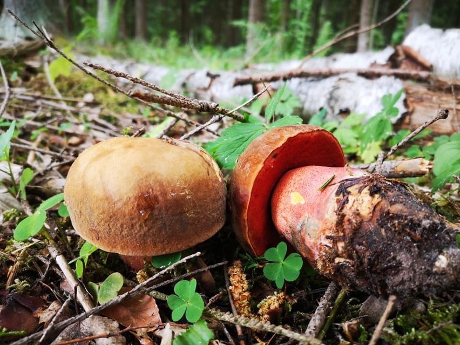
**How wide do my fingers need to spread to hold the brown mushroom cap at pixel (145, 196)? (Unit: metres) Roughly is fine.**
Around 0.10 metres.

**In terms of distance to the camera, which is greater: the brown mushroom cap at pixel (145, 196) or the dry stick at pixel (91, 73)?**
The dry stick.

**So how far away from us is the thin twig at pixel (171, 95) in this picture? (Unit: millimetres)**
Around 302 millimetres.

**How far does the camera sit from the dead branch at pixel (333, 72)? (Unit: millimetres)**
Around 566 millimetres.

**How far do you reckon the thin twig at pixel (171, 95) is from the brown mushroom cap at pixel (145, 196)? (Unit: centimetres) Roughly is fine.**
Around 8 centimetres.

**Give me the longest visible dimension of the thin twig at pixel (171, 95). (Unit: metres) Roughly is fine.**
Around 0.12 metres.

